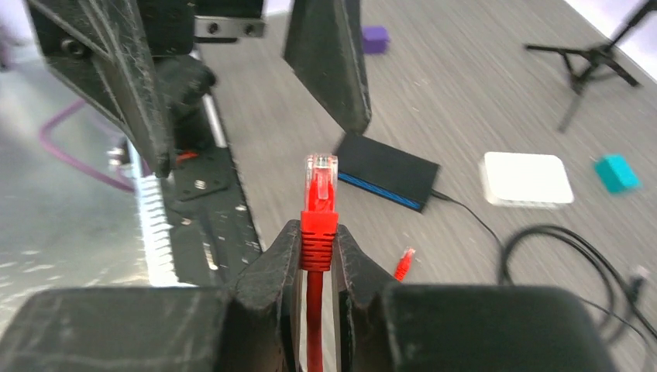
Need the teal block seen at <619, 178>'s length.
The longest side of the teal block seen at <619, 178> is approximately 5.4 cm.
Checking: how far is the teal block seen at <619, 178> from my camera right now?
The teal block seen at <619, 178> has a depth from the camera of 44.3 cm.
